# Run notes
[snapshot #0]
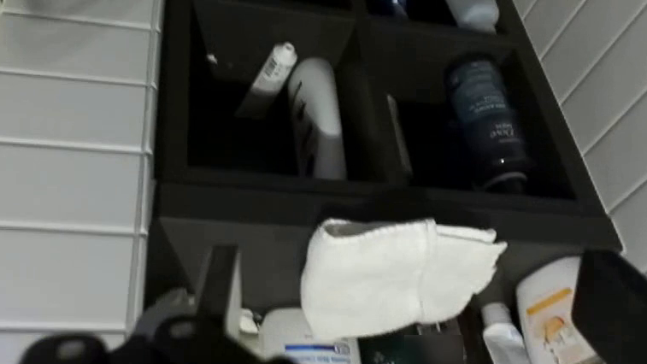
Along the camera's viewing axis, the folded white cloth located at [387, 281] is 552 mm out.
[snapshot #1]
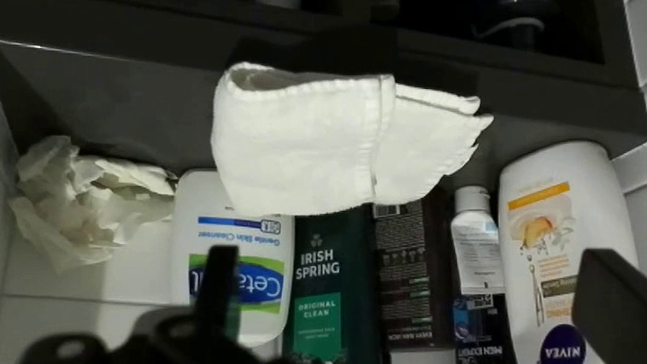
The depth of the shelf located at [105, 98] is 399 mm.
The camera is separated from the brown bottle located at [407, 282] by 522 mm.
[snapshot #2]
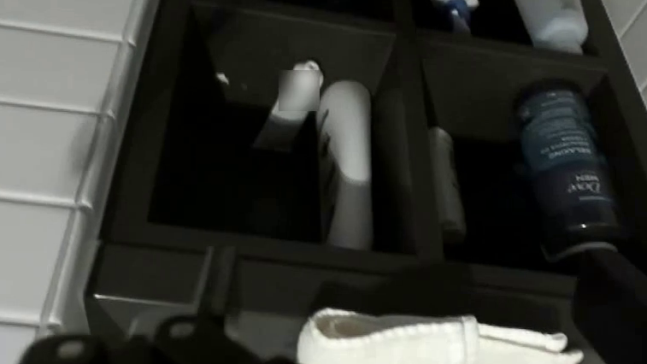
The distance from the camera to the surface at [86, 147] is 390 mm.
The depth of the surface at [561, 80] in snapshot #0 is 737 mm.
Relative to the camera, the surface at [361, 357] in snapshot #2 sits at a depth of 367 mm.
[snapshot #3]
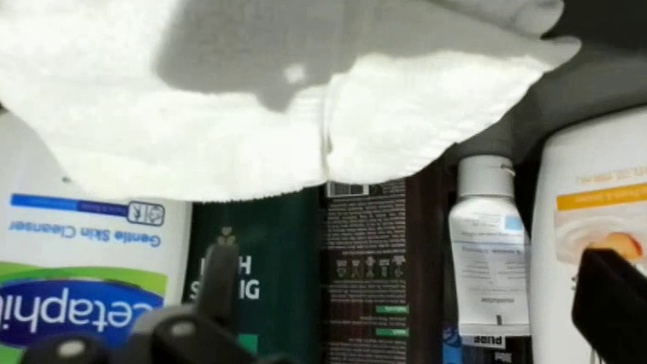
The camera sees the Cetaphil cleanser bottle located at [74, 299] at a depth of 274 mm.
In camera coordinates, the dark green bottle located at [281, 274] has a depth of 292 mm.
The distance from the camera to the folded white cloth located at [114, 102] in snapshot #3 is 189 mm.
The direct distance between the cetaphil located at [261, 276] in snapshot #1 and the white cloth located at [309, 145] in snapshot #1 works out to 141 mm.
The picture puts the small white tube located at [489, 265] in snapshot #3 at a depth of 326 mm.
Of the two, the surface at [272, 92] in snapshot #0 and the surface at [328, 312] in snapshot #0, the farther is the surface at [272, 92] in snapshot #0.
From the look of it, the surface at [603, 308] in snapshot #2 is 149 mm from the camera.
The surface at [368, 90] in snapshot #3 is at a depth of 212 mm.
